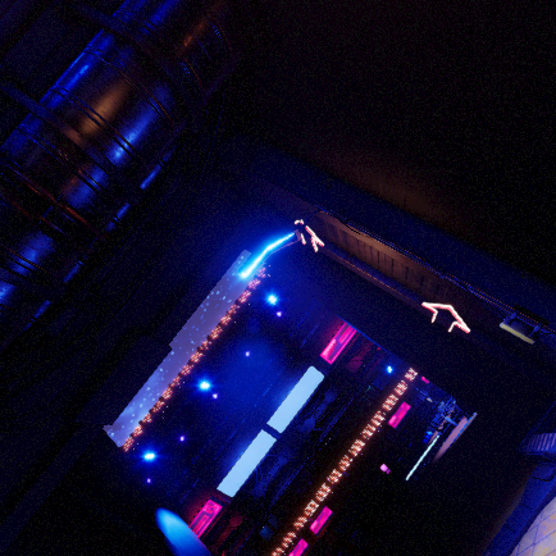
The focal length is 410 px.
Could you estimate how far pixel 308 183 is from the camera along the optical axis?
8990mm

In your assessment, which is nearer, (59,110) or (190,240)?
(59,110)

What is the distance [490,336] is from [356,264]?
3308 millimetres

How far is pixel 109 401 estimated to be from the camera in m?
11.2

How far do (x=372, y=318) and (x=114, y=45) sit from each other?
14756 millimetres

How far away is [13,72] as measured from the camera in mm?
5856

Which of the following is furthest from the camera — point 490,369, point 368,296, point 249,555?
point 249,555

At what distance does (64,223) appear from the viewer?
224 inches

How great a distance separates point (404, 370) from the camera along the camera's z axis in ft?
125

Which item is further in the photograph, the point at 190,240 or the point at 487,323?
the point at 190,240

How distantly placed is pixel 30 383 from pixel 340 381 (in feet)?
73.6

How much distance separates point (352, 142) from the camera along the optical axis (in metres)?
7.47

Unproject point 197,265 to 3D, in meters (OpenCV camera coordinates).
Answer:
(-2.37, -0.30, 11.97)

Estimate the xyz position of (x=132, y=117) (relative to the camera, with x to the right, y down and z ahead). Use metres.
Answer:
(-2.03, -2.20, 5.78)

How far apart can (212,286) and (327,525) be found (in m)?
31.6

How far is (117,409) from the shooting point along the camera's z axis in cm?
1175

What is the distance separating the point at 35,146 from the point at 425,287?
762 cm

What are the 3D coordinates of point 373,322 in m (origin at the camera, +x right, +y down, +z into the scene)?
(4.23, 2.07, 18.54)

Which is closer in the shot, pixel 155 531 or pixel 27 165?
pixel 27 165

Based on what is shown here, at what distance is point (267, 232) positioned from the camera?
17.6 meters

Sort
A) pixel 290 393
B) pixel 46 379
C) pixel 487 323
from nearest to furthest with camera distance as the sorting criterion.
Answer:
pixel 487 323 → pixel 46 379 → pixel 290 393

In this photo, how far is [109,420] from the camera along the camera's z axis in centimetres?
1174

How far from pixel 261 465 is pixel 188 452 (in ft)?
16.0
